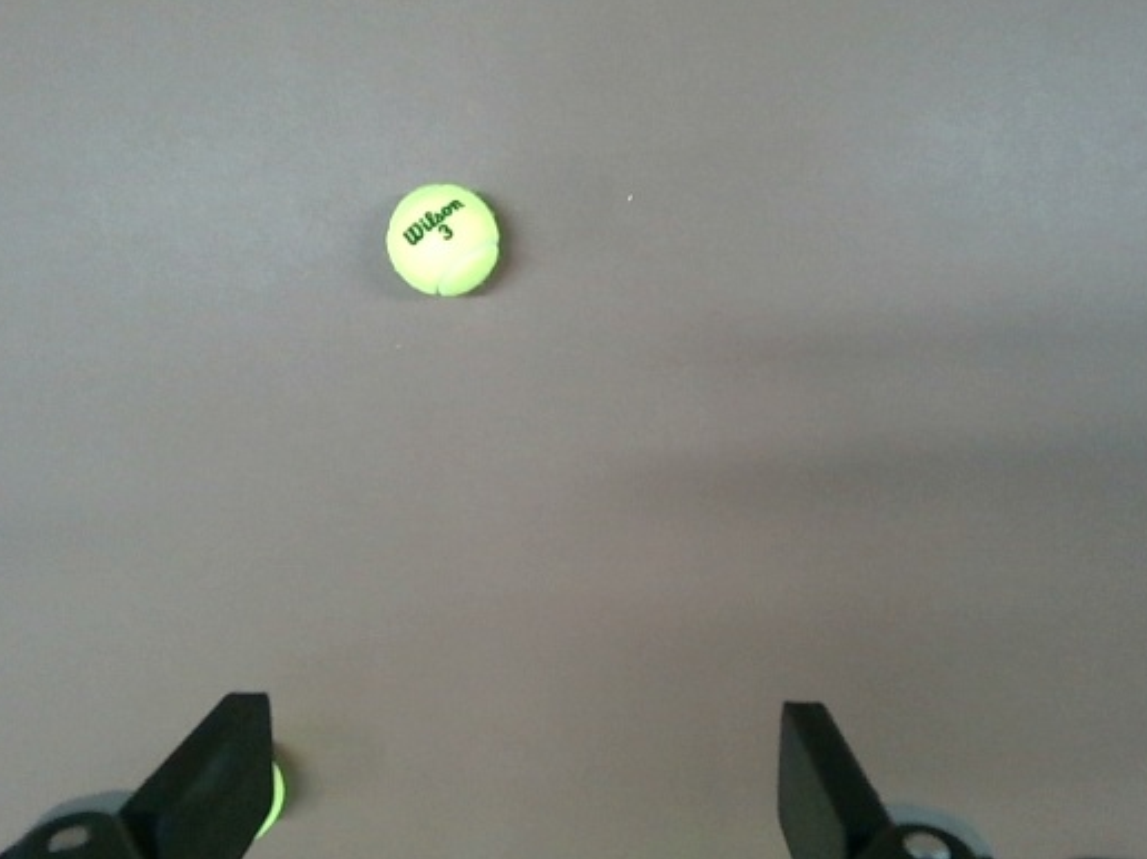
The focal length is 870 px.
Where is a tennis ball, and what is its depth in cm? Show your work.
Location: (444, 237)
Edges: (388, 240), (497, 240)
Span in pixels = 497 − 388 = 109 px
Actual span ≈ 6.5 cm
Depth = focal length × actual span / span in pixels = 870 × 6.5 / 109 = 51.9 cm
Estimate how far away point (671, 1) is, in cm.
54.7
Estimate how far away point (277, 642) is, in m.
0.624
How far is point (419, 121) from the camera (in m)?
0.558
